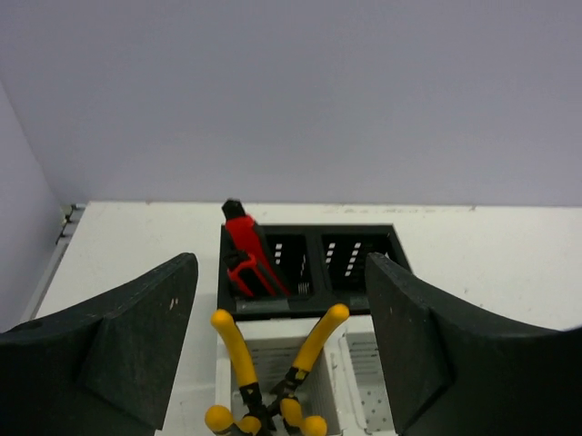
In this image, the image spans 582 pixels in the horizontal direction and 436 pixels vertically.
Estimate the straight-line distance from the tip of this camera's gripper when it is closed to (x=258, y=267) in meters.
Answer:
0.16

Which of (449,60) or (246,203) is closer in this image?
(449,60)

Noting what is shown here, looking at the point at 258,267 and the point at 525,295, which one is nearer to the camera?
the point at 258,267

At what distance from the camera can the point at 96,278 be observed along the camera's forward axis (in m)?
0.45

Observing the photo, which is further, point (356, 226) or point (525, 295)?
point (525, 295)

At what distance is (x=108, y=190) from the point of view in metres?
0.54

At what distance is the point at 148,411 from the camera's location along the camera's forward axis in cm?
10.2

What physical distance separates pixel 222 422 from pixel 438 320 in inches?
6.02

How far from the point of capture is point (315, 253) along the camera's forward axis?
347 millimetres

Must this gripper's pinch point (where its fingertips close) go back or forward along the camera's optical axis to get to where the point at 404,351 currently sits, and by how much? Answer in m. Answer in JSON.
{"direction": "back", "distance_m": 0.051}

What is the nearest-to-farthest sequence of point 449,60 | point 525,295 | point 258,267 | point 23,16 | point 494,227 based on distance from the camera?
point 258,267
point 23,16
point 449,60
point 525,295
point 494,227

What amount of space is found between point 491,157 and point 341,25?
33.3 centimetres

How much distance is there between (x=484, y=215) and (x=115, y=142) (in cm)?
60.5

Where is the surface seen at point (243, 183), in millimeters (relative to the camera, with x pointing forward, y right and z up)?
(557, -79, 61)

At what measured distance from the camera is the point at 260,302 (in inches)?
11.79

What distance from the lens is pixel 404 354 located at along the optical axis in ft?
0.32

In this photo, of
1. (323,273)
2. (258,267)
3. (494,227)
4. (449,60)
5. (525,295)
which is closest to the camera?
(258,267)

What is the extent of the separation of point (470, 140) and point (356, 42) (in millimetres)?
247

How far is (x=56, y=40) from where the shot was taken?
393 mm

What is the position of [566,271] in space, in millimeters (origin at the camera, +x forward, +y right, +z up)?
(542, 423, -75)

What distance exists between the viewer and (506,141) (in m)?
0.55

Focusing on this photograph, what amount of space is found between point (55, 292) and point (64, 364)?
1.468ft

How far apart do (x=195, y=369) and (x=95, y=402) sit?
33.3 centimetres

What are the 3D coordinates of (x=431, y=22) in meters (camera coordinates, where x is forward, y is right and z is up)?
(0.421, 0.166, 0.241)

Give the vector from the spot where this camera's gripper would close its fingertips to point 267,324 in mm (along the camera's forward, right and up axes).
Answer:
(134, -15, -65)

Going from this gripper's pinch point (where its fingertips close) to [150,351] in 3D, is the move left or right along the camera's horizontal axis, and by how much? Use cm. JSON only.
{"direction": "left", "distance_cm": 3.6}

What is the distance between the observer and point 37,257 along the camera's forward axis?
18.66 inches
